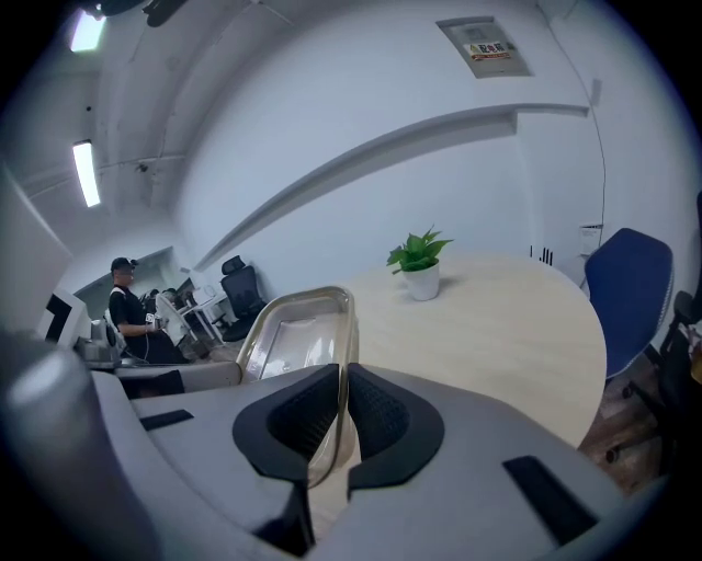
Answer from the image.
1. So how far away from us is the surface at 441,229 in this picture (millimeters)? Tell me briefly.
Looks like 1019 millimetres.
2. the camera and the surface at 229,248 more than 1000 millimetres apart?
Yes.
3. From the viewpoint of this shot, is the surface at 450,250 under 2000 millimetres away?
Yes.
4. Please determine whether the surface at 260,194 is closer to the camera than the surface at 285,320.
No.
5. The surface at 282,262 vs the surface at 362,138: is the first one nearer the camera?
No.
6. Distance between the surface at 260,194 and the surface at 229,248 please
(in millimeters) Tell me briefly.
1148 millimetres
